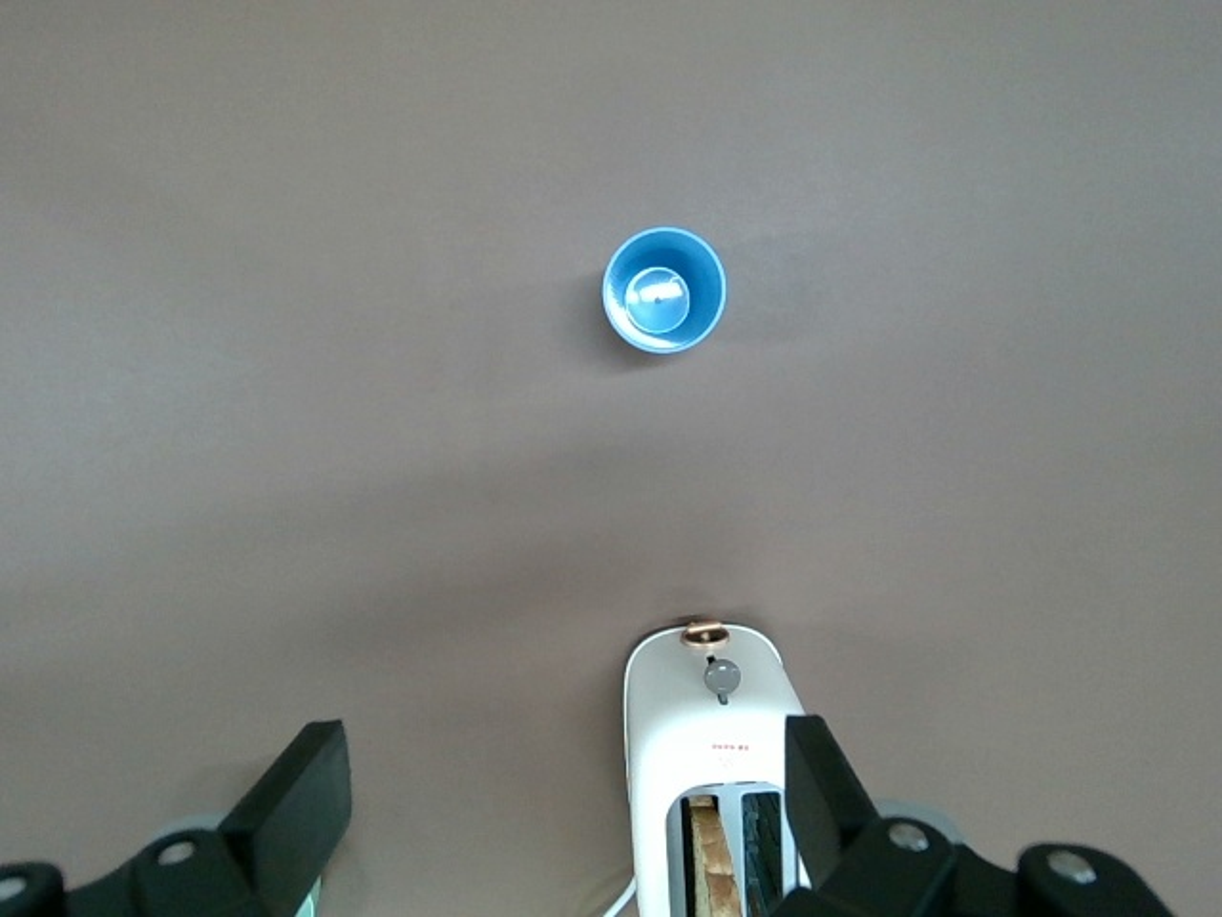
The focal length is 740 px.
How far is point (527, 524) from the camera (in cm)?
63.0
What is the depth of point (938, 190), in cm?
58.0
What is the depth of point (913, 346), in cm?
60.0
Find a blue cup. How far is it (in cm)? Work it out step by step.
Pixel: (663, 281)
Edges: (604, 290), (724, 290)
Span in the image = 724 - 604 = 120 px
True span ~ 8.6 cm
Depth = focal length * true span / span in the image = 740 * 8.6 / 120 = 53.0 cm
